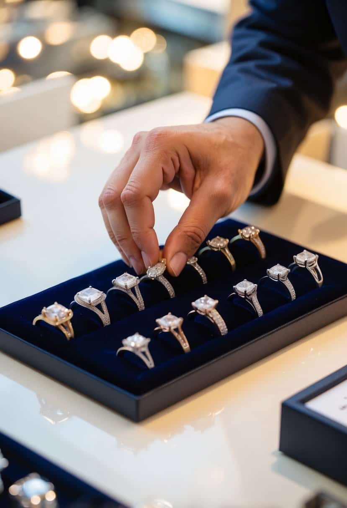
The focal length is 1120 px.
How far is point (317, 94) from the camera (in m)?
0.877
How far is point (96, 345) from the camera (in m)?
0.646
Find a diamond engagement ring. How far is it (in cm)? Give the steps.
Pixel: (57, 318)
Opposite edges: (42, 308), (73, 328)
Size in pixels = √((73 − 42)² + (328 − 308)²) = 37 px
Physical size ≈ 2.1 cm
Depth = focal length × physical size / size in pixels = 1120 × 2.1 / 37 = 63.6 cm
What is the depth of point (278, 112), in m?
0.832
